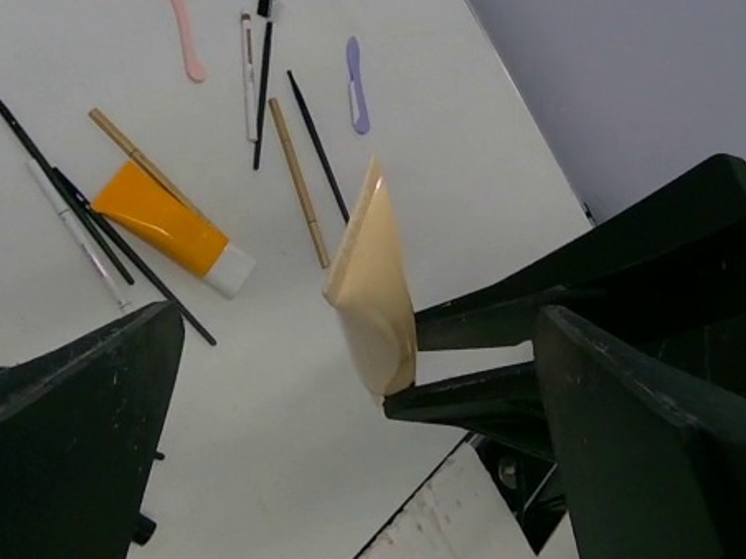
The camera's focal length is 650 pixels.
Prompt: Suppose a half-photo thumbnail must include the orange tube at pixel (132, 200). Which half, right or left, should it show?
Response: left

Prompt: Holding the gripper still, which way must the orange tube be shifted, right or left as the camera sees it, to end up at the gripper?
Response: right

